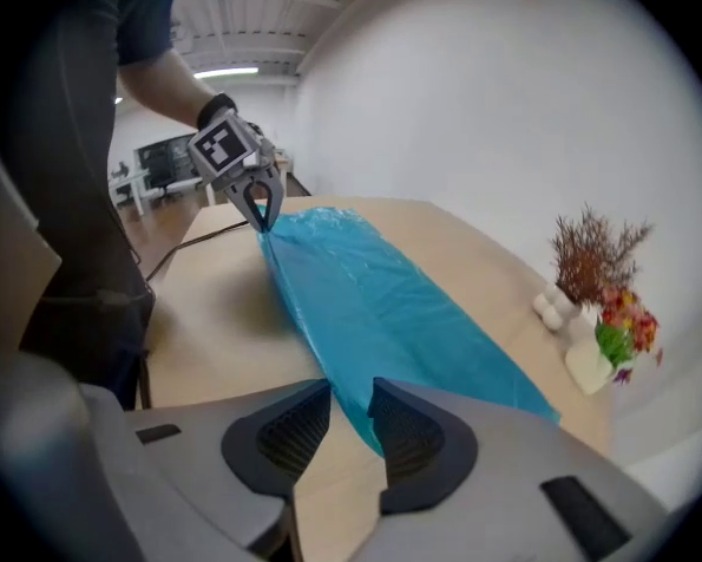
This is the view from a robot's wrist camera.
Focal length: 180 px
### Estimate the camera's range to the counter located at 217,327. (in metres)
Looks like 0.191 meters.

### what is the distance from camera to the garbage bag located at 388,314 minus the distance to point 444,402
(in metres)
Estimated 0.161 meters.

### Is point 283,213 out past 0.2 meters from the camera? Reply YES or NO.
YES

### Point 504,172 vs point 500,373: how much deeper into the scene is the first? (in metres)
Around 0.338 meters deeper.

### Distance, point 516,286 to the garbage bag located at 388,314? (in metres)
They're about 0.422 meters apart.

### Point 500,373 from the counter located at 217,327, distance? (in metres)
Best guess: 0.386 meters.

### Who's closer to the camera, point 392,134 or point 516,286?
Should be point 516,286.

